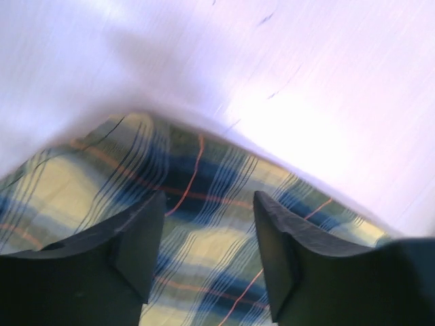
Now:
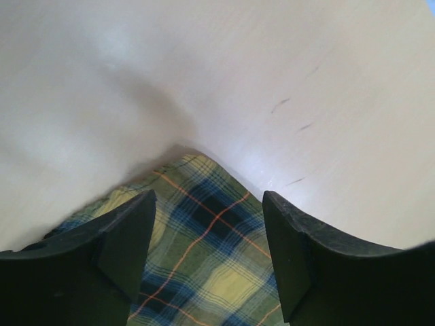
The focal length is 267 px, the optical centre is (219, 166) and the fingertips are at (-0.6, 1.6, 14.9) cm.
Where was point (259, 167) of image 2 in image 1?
[214, 87]
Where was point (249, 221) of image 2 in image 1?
[218, 175]
